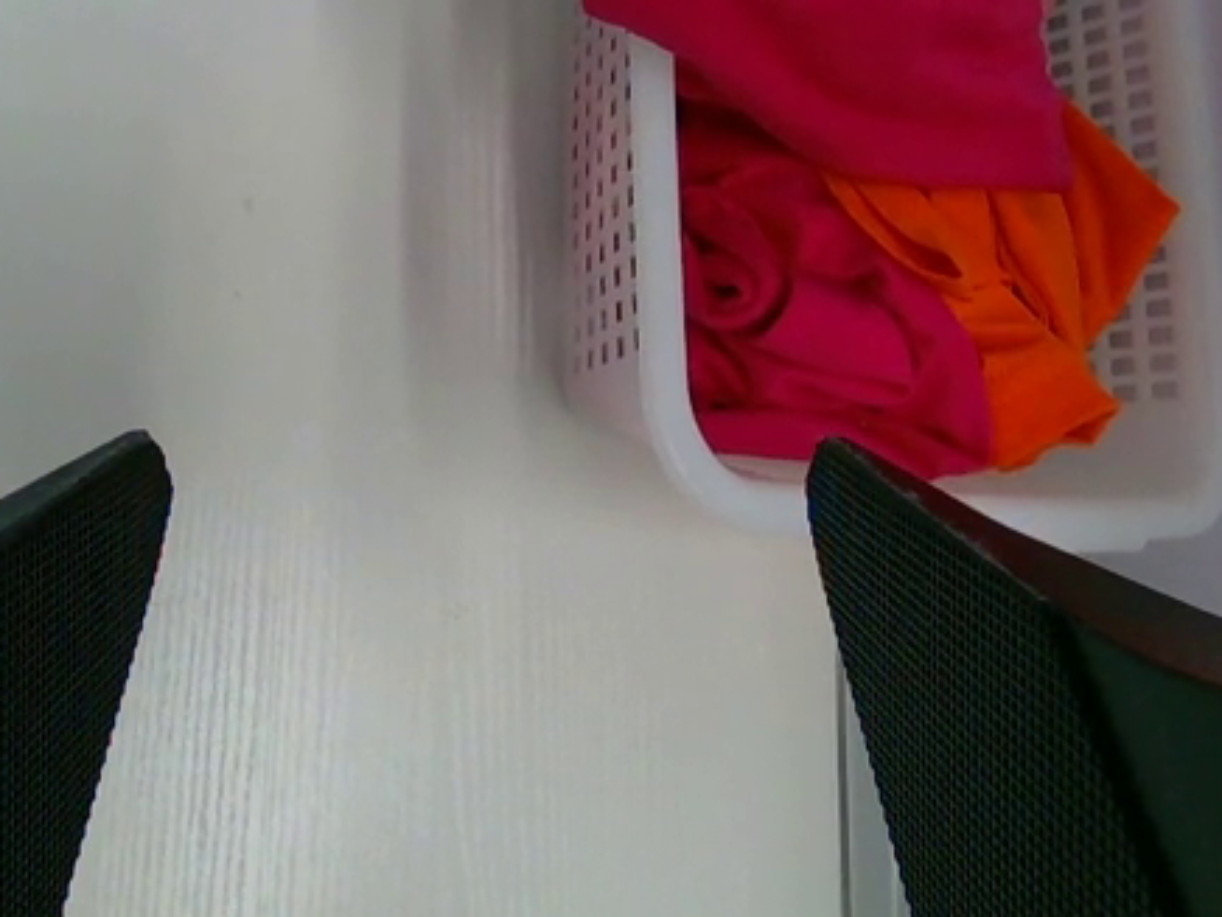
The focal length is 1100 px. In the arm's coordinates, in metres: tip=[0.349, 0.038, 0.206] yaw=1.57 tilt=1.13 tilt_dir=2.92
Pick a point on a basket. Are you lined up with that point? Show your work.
Basket: pixel (606, 259)
Where the gripper would land if it went straight down: (204, 512)
Error right in the image ≈ 0.102 m
Error up in the image ≈ 0.075 m
Image right, in the arm's axes = (cos(yaw), sin(yaw)) = (cos(1.57), sin(1.57)) = (0.001, 1.000)
Image up, in the arm's axes = (-sin(yaw), cos(yaw)) = (-1.000, 0.001)
Move = error right × image right + error up × image up = 0.102 × (0.001, 1.000) + 0.075 × (-1.000, 0.001) = (-0.075, 0.102) m
Goal = tip + move = (0.349, 0.038) + (-0.075, 0.102) = (0.274, 0.140) m
Length of the move = √((-0.075)² + 0.102²) = 0.127 m
Lined up (within 0.02 m)? 0.127 ≥ 0.02, so no
